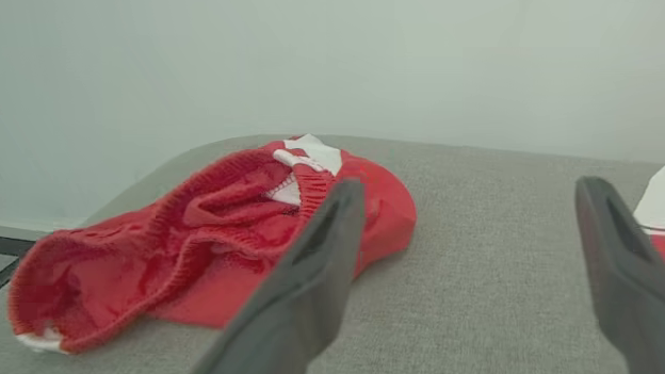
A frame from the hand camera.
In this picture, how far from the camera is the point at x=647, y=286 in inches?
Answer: 2.9 inches
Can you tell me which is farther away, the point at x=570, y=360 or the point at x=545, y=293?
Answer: The point at x=545, y=293
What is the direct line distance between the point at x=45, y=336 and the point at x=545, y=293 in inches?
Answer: 10.4 inches
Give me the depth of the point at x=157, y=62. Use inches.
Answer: 29.2 inches
